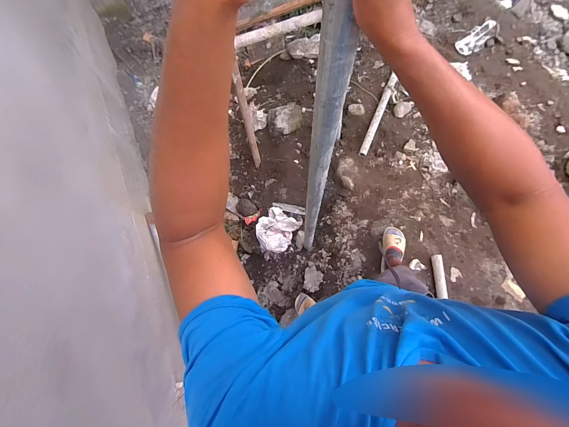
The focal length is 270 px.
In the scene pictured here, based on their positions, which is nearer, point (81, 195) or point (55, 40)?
point (81, 195)

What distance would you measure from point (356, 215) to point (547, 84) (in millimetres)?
1714

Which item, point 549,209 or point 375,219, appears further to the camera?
point 375,219

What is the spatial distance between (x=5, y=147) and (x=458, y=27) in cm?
286.4

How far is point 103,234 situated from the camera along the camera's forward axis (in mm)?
1126

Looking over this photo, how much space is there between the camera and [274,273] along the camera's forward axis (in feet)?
5.265

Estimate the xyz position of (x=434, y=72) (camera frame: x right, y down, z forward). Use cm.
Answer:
(15.9, -15.0, 28.5)

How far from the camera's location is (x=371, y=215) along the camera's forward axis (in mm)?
1580

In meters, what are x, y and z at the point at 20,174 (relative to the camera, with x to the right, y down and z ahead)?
(-0.855, -0.126, 0.871)

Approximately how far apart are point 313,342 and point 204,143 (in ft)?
0.709

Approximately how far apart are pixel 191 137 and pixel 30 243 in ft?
2.778

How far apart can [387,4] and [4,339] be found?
859mm

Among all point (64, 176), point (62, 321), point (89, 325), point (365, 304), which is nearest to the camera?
point (365, 304)

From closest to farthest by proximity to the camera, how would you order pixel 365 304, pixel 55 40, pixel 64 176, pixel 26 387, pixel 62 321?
pixel 365 304, pixel 26 387, pixel 62 321, pixel 64 176, pixel 55 40

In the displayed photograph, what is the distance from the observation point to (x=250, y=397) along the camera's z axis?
20.0cm

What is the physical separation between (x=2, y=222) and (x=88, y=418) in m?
0.554

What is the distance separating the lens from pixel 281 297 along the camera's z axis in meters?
1.519

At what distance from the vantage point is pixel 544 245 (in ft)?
0.894

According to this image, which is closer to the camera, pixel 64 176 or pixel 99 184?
pixel 64 176

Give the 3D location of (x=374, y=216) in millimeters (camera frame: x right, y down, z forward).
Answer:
(529, 16, 1574)

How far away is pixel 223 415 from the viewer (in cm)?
19.1

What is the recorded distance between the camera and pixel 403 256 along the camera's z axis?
1375 mm

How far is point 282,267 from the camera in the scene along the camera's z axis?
63.11 inches
